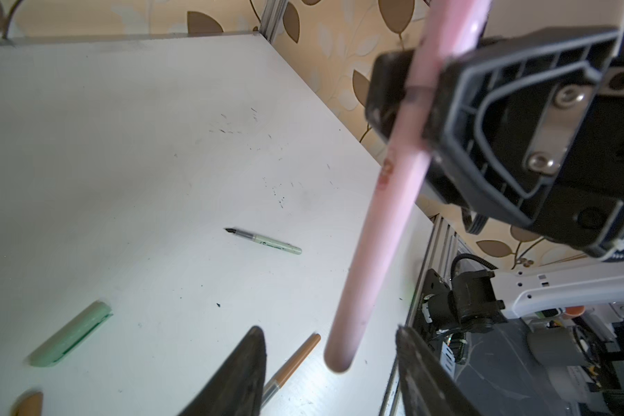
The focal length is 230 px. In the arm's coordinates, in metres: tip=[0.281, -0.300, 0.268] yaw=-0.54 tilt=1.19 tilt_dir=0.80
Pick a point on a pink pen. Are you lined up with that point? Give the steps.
Pink pen: pixel (378, 216)
Spot straight below the gripper: (219, 380)
Gap right in the image ≈ -0.016 m, after correcting for the viewing angle (in raw pixels, the point is right of the landing spot)
Gap up in the image ≈ 0.019 m
Image right, in the arm's axes = (cos(yaw), sin(yaw)) = (cos(-0.54), sin(-0.54)) = (0.858, -0.514)
Image up, in the arm's axes = (-sin(yaw), cos(yaw)) = (0.514, 0.858)
Move = gap right × image right + gap up × image up = -0.016 × (0.858, -0.514) + 0.019 × (0.514, 0.858) = (-0.004, 0.025) m
Target = tip + move = (0.281, -0.300) + (-0.004, 0.025) = (0.277, -0.275) m
Length of the move = √((-0.004)² + 0.025²) = 0.025 m
Lined up (within 0.02 m)? 0.025 ≥ 0.02, so no
